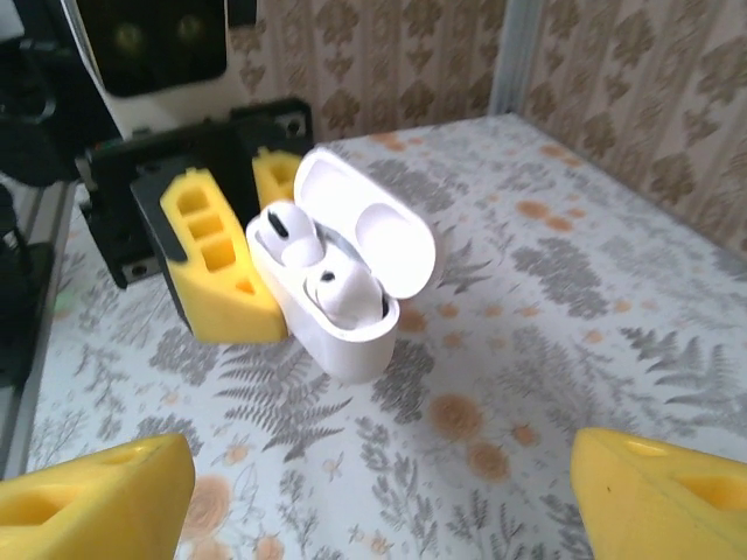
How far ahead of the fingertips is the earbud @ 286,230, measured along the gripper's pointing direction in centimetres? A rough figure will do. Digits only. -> 5
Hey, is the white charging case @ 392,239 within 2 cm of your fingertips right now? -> no
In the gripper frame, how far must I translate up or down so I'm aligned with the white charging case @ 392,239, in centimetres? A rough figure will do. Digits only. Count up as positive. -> +3
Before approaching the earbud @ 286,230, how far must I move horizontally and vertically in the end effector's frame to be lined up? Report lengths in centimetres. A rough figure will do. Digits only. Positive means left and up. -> [+3, +3]
